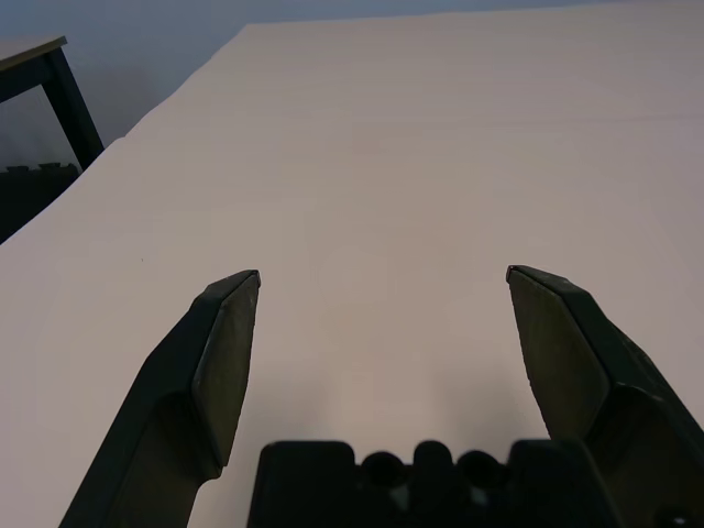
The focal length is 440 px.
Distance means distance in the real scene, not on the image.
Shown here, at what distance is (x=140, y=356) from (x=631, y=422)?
180mm

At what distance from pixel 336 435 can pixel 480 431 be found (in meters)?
0.051

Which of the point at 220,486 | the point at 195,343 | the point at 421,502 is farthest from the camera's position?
the point at 220,486

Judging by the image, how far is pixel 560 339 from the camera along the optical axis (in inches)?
3.86

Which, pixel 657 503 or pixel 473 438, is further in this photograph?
pixel 473 438

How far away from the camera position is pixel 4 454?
0.154 meters

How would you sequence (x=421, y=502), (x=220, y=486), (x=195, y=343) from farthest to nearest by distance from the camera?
(x=220, y=486) → (x=195, y=343) → (x=421, y=502)

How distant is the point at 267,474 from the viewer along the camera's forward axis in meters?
0.061

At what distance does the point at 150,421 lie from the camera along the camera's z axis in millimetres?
69

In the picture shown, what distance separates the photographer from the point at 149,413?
69 mm

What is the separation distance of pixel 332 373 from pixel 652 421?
12.1cm

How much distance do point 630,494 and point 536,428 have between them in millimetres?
80

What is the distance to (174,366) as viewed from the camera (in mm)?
78

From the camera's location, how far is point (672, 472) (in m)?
0.068

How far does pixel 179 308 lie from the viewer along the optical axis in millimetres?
211

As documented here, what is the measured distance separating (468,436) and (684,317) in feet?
0.402

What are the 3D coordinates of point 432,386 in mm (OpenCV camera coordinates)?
(31, 47, 170)

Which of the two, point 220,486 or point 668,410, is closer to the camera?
point 668,410

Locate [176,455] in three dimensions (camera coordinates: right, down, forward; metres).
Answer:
(-0.031, 0.034, 0.077)

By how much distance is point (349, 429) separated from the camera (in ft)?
0.512

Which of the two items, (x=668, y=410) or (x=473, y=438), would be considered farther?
(x=473, y=438)

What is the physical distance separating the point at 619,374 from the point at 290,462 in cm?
6.1

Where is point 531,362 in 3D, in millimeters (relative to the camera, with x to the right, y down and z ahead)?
(46, 25, 111)
